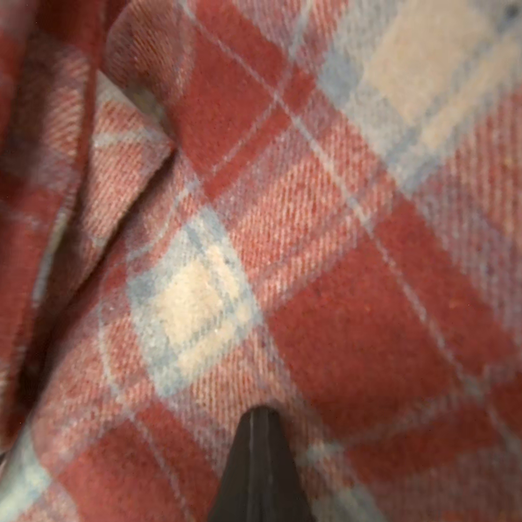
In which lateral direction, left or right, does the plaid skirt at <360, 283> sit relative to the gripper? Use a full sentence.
With the gripper as reference, the plaid skirt at <360, 283> sits to the right.

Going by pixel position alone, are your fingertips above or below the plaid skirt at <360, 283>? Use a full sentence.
The fingertips appear below the plaid skirt at <360, 283> in the picture.

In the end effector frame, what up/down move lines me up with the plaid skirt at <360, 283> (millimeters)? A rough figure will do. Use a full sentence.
In end-effector coordinates, the vertical delta from the gripper's pointing axis to the plaid skirt at <360, 283> is 47 millimeters up.

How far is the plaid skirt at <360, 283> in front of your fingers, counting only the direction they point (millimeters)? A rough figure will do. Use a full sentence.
The remaining forward travel before the fingers are even with the plaid skirt at <360, 283> is 7 millimeters.

